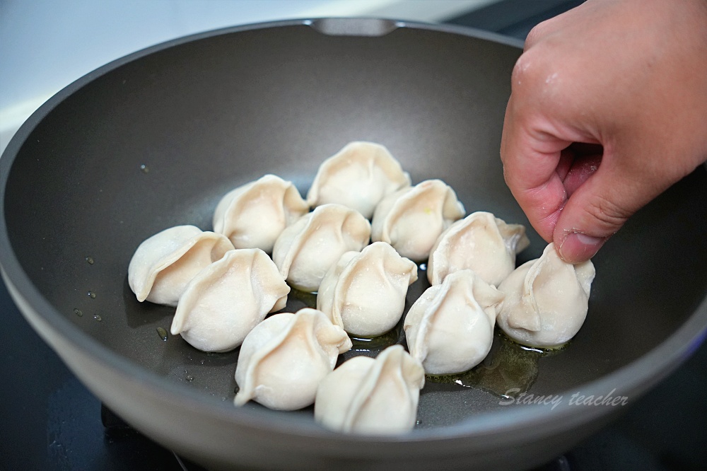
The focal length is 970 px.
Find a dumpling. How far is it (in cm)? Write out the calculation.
Position in the image: (230, 300)
Edge pixels: (182, 336), (273, 265)
Size in pixels = √((273 − 182)² + (336 − 265)²) = 115 px
True size ≈ 4.7 cm
Depth = focal length × true size ÷ size in pixels = 970 × 4.7 ÷ 115 = 39.6 cm
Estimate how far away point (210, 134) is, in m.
0.462
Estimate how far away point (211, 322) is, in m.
0.387
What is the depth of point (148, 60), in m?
0.435
